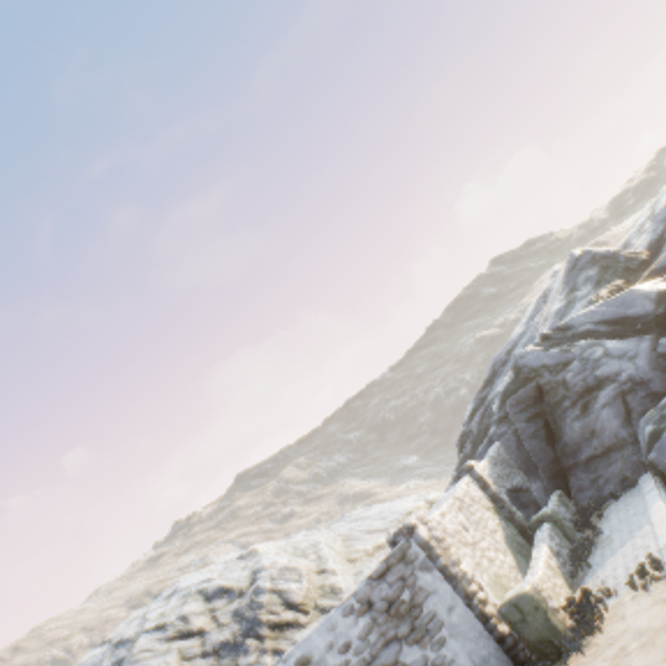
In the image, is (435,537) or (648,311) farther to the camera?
(648,311)

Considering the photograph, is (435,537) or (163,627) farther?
(163,627)

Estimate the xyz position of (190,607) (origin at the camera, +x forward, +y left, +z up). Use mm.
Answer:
(22222, 4181, -8064)

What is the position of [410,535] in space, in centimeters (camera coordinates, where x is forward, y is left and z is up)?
(1332, -139, -360)

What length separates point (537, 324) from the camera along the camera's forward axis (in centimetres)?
2958

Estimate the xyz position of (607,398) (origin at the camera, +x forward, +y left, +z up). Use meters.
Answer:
(19.70, -7.33, -1.75)

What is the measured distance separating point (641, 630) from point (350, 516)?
20.7 metres

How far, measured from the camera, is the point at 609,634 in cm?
1151

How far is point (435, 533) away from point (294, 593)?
814cm

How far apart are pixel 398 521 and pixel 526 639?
1361cm

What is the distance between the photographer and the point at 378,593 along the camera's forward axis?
12.9m

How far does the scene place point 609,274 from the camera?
28.6 m

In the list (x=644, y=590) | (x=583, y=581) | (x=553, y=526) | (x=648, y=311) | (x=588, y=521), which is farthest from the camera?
(x=648, y=311)

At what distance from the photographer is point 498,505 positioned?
737 inches

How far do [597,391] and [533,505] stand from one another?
3608mm

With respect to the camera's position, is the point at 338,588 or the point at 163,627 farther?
the point at 163,627

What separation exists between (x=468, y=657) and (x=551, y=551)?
173 inches

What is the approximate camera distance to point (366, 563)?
2269cm

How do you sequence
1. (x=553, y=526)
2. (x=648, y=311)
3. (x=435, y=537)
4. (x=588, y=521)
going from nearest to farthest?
1. (x=435, y=537)
2. (x=553, y=526)
3. (x=588, y=521)
4. (x=648, y=311)

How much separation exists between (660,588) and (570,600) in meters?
2.66

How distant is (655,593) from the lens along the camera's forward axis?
1154 centimetres

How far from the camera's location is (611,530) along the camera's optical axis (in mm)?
17092

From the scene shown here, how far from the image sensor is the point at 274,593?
68.0 ft
